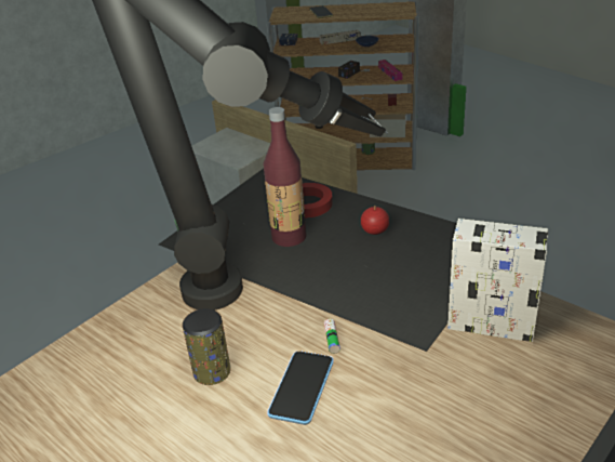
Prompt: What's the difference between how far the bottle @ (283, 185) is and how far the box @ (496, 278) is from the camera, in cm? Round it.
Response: 25cm

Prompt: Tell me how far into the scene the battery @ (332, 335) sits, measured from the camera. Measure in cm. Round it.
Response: 127cm

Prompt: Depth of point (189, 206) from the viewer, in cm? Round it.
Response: 127cm

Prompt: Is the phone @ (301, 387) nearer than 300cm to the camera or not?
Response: yes

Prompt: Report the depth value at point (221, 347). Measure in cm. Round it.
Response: 118cm

